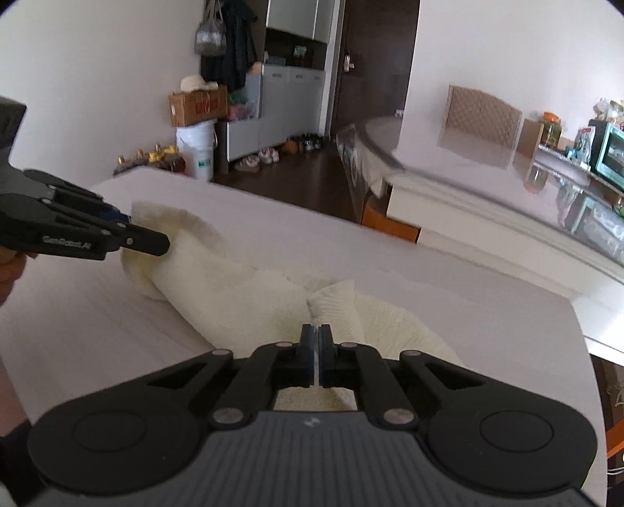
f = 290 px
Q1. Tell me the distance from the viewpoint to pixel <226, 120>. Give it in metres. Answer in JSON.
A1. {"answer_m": 1.99}

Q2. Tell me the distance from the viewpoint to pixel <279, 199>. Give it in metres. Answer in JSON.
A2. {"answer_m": 1.93}

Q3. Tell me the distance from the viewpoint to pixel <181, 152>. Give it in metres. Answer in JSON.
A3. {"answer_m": 1.86}

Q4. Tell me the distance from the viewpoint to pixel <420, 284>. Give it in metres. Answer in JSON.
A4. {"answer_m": 0.28}

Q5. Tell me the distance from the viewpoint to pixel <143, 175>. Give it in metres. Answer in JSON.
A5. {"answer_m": 0.46}

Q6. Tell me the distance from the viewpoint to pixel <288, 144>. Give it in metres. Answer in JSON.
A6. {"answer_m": 2.70}

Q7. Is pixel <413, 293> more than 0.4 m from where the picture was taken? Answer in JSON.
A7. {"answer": false}

